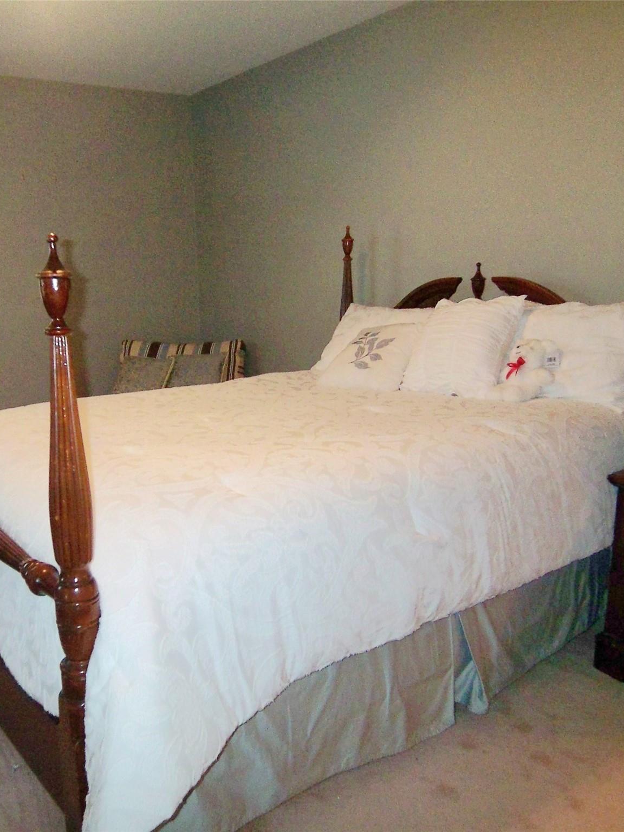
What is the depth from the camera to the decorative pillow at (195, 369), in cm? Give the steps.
Edge pixels: (167, 382), (224, 378)
Actual span parallel to the image plane ~ 33.3 cm
Span in the image = sqrt((224 - 167)**2 + (382 - 378)**2) = 57 px
Focal length ~ 740 px
Distance from the camera = focal length * actual span / span in the image = 740 * 33.3 / 57 = 432.3 cm
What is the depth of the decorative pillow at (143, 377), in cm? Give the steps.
Edge pixels: (117, 374), (169, 374)
Actual span parallel to the image plane ~ 30.7 cm
Span in the image = 169 - 117 = 52 px
Distance from the camera = focal length * actual span / span in the image = 740 * 30.7 / 52 = 436.9 cm
